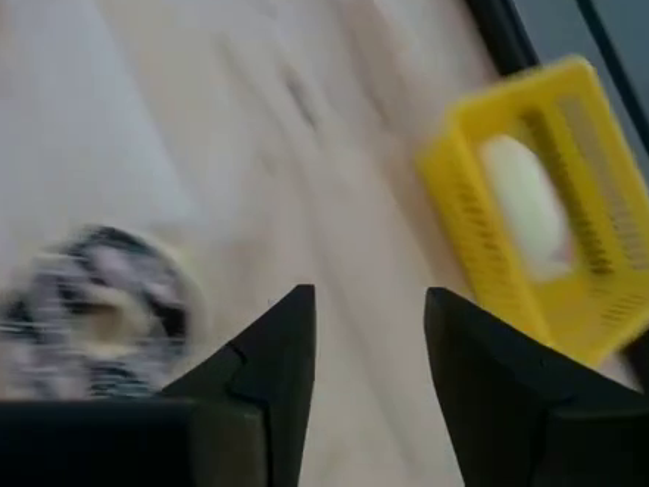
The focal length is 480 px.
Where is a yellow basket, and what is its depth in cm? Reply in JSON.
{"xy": [586, 311], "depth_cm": 30.1}
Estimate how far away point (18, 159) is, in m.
0.221
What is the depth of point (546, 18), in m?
1.504
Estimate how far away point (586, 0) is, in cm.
157.8
